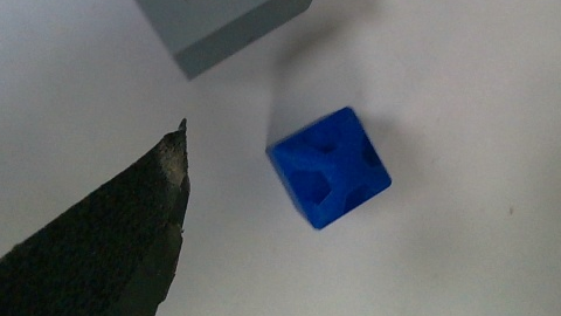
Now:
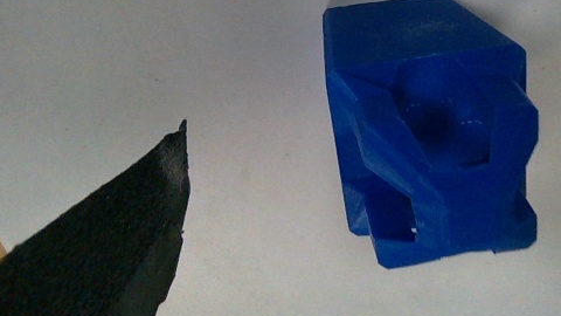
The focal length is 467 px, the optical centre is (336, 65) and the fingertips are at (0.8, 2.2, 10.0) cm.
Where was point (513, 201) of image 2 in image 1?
[362, 152]
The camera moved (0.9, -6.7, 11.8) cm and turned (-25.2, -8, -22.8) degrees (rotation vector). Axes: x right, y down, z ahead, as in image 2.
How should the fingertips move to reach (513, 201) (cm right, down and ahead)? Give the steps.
In image 1: (362, 152)
Lens distortion: small
Corrected for the turn = (362, 152) rotated by (25.2, 8, 22.8) degrees = (433, -35)
Parallax in y = -35 − 201 = -236 px
Pixels from centre = -35 − 65 = -100 px
Depth = (focal length × move down − pixels from centre × move ahead) ÷ parallax = (467 × (-6.7) − (-100) × 11.8) ÷ (-236) = (-3128.9 − (-1180)) ÷ (-236) = -1948.9 ÷ (-236) = 8.3 cm
Right of the camera = (x − centre x) × depth ÷ focal length = (513 − 336) × 8.3 ÷ 467 = 3.1 cm
Down from the camera = (y − centre y) × depth ÷ focal length = (201 − 65) × 8.3 ÷ 467 = 2.4 cm
From the fingertips = (right, down, depth) − fingertips = (3.1, 2.4, 8.3) − (0.8, 2.2, 10.0) = (2.3, 0.2, -1.7) cm
Would closing now pinch that exact spot? maybe
